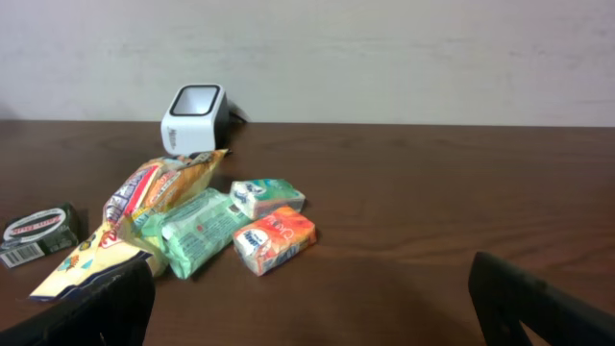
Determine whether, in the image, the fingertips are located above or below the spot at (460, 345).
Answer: In the image, the fingertips are above the spot at (460, 345).
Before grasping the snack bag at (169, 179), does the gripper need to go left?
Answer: yes
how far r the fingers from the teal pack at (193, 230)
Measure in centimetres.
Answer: The fingertips are 23.7 cm from the teal pack at (193, 230).
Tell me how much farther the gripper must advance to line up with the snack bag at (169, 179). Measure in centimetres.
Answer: 22.4 cm or so.
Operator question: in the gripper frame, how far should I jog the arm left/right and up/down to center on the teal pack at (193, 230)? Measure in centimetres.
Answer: To center the teal pack at (193, 230) on the tool axis, the gripper moves 11.0 cm left and 10.7 cm down.
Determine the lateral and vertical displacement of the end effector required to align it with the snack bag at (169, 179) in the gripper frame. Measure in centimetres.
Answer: The in-plane displacement from the gripper axis to the snack bag at (169, 179) amounts to 14.5 cm left and 7.3 cm down.
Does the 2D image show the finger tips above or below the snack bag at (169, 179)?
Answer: The finger tips appear below the snack bag at (169, 179) in the 2D image.
